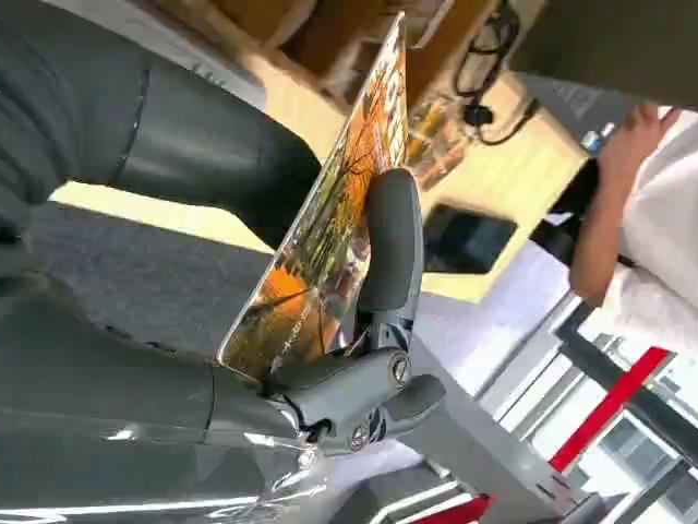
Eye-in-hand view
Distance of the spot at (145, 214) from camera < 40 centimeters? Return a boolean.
true
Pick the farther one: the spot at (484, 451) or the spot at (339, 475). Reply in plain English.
The spot at (339, 475) sits farther back.
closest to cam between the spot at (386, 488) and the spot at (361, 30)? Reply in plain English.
The spot at (361, 30) is closer.
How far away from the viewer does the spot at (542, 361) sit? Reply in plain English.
Maybe 316 centimeters.
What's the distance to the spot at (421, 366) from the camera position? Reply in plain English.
It's roughly 133 centimeters from the lens.
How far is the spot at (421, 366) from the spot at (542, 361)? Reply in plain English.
It's about 218 centimeters.
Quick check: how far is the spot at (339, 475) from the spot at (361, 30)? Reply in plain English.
About 285 centimeters, straight-line.
